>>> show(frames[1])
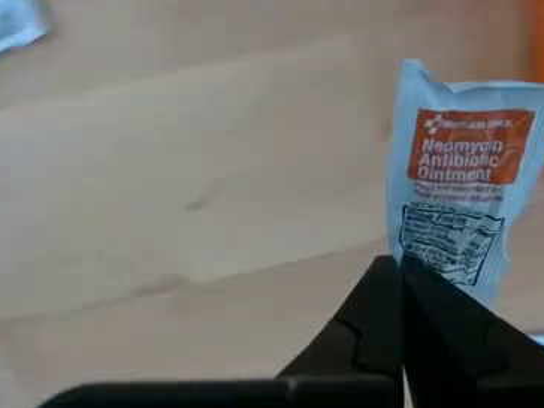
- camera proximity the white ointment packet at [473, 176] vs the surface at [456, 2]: The white ointment packet at [473, 176]
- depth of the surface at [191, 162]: 207mm
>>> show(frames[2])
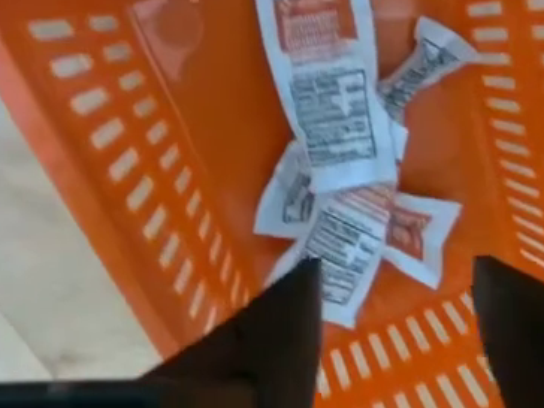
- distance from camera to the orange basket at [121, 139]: 108mm
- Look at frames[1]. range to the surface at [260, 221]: 216mm
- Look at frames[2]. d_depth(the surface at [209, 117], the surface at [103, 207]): 47mm
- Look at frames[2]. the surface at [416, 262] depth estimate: 149mm
